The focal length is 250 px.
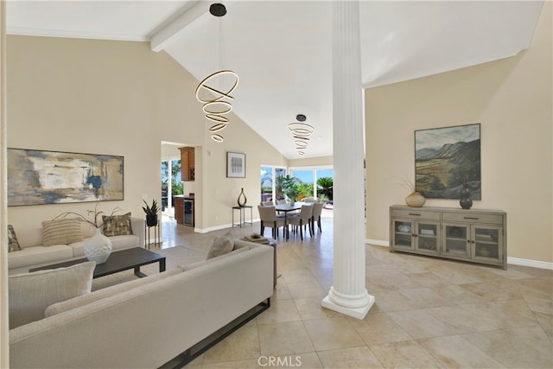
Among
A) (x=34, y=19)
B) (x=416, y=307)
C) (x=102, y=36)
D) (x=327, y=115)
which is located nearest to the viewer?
(x=416, y=307)

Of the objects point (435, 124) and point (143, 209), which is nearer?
point (435, 124)

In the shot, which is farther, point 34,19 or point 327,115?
point 327,115

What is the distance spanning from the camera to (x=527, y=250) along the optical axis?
4012 mm

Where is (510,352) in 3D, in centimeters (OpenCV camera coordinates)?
(196, 140, 208)

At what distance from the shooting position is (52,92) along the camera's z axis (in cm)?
433

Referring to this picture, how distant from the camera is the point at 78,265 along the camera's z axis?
169 cm

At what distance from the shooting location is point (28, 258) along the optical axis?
3.29 meters

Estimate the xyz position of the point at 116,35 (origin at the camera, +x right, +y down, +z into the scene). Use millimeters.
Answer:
(-3199, -2966, 4961)

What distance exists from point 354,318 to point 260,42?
4940 millimetres

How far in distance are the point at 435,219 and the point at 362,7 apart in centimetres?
361

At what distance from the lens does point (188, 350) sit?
2.04 m

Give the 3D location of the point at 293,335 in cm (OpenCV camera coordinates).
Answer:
(16, 140, 231)

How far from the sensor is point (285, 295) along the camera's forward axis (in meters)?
3.08

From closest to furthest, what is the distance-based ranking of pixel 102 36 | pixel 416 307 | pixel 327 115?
pixel 416 307 < pixel 102 36 < pixel 327 115

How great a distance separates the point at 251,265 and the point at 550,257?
187 inches

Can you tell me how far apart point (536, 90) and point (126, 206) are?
7635mm

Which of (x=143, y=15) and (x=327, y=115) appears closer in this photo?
(x=143, y=15)

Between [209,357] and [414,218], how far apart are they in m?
4.06

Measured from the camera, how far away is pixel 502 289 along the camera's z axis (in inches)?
127

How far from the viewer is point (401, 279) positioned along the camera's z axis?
11.7ft

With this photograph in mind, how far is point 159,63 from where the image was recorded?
575 cm

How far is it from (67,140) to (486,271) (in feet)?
24.0
